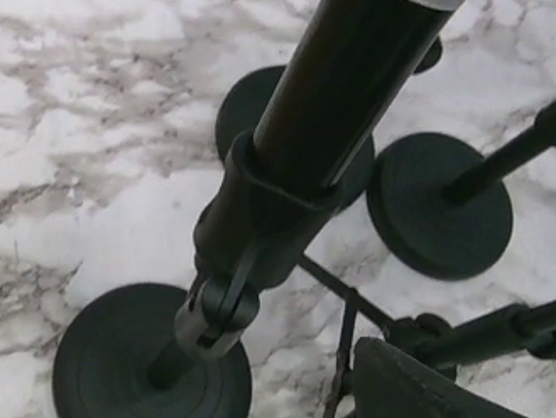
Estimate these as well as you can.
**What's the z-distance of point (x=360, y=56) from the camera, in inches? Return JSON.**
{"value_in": 7.5}

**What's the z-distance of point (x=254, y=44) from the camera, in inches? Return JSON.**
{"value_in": 19.4}

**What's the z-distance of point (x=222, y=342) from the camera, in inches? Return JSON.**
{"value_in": 9.1}

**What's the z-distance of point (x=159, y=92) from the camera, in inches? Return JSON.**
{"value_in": 17.6}

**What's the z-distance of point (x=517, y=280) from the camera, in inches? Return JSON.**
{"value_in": 19.5}

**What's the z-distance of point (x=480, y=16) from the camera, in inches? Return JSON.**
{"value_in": 23.5}

